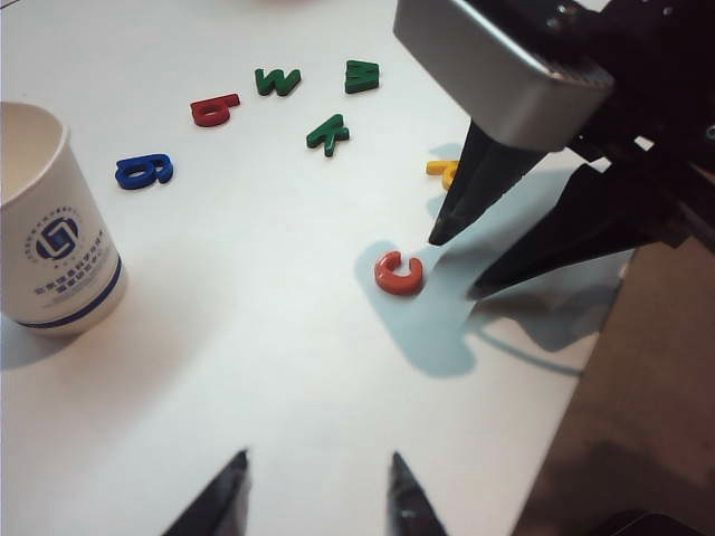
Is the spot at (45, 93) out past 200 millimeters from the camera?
Yes
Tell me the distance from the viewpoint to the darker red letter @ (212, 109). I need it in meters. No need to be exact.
It's roughly 0.34 meters from the lens.
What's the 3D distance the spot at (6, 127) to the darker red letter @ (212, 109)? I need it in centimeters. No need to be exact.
They're about 14 centimeters apart.
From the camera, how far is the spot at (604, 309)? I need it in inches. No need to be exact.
That's 9 inches.
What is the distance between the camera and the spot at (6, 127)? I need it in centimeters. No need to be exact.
Close to 21 centimeters.
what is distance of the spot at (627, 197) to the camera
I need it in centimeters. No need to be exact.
17 centimeters from the camera.
